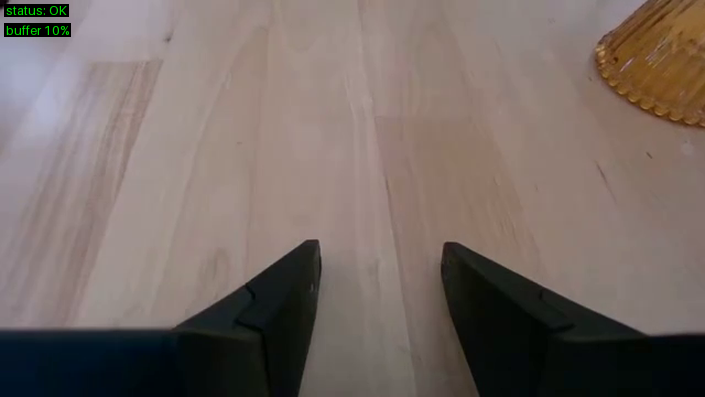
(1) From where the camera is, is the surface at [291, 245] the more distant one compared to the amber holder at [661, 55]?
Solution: No.
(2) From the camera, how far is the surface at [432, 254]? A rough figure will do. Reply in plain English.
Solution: Its depth is about 5 inches.
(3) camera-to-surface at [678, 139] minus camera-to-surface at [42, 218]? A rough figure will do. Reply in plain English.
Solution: It's 1 inch deeper.
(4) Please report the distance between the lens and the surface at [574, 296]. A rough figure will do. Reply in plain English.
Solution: Looks like 4 inches.
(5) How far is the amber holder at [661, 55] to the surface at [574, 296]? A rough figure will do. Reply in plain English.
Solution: They're about 5 inches apart.
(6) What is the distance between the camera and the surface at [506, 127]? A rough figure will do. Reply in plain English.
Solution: I'd say 6 inches.
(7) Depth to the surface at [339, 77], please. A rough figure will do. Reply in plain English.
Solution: Estimated at 6 inches.
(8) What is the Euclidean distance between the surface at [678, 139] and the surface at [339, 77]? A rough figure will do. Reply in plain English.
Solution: About 6 inches, straight-line.
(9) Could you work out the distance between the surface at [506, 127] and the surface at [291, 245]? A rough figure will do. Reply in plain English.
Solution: It's about 4 inches.
